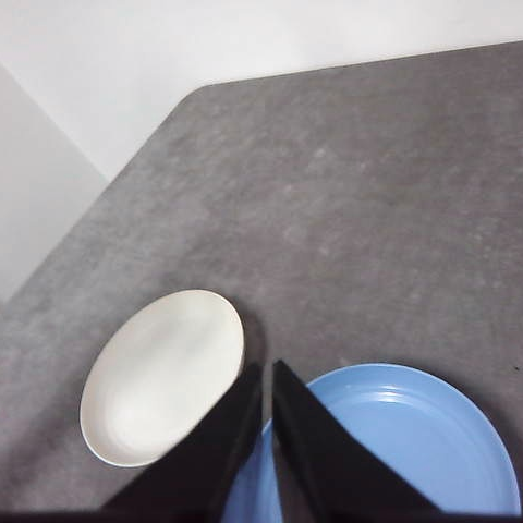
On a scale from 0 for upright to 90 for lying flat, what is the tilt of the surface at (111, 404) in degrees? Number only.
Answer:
63
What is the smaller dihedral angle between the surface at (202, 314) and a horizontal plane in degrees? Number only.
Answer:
25
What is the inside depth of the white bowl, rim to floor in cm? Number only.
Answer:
2.1
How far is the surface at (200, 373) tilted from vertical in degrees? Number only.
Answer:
80
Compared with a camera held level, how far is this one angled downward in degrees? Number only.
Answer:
41
